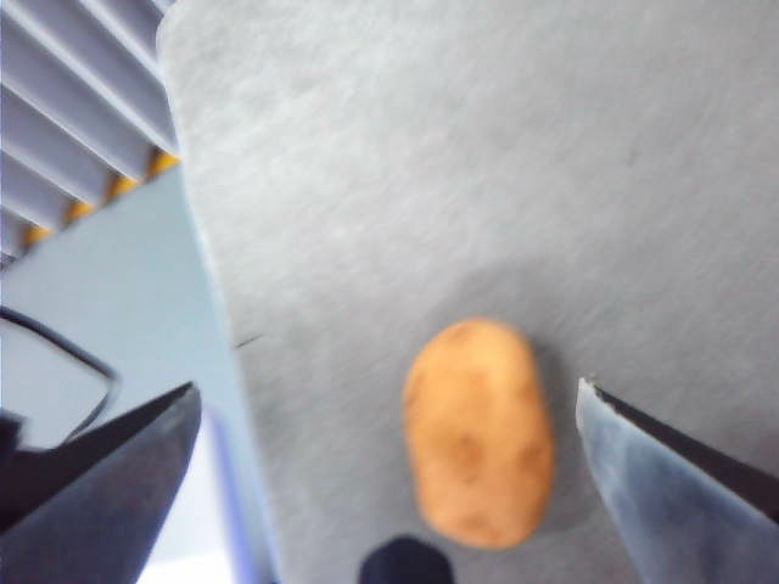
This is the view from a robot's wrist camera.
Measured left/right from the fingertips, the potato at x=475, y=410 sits 0.031 meters right.
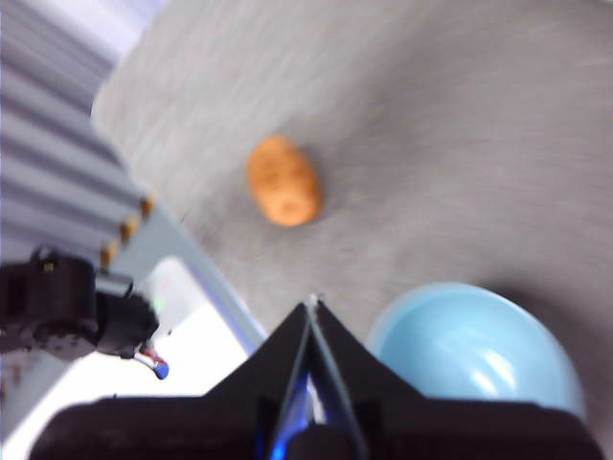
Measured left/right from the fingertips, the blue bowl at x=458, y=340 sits 0.105 meters right.
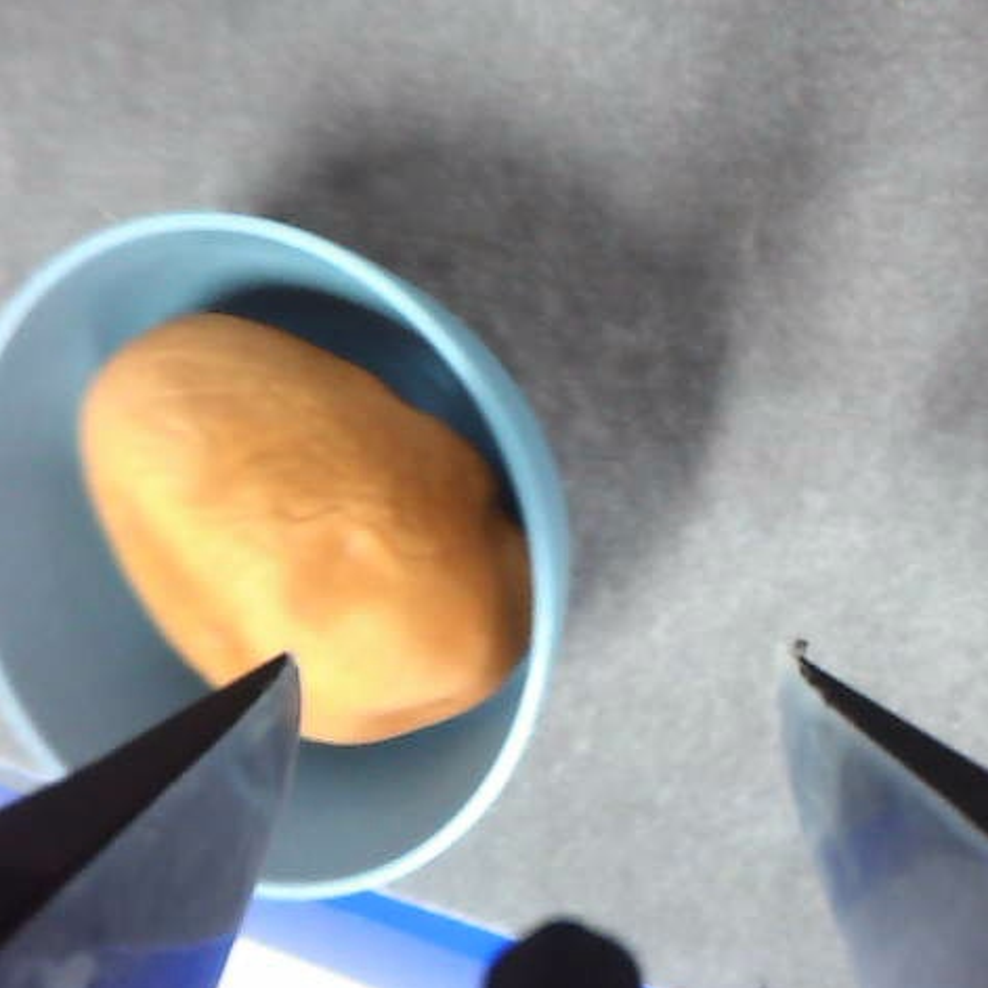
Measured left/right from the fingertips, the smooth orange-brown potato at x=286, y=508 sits 0.044 meters left.
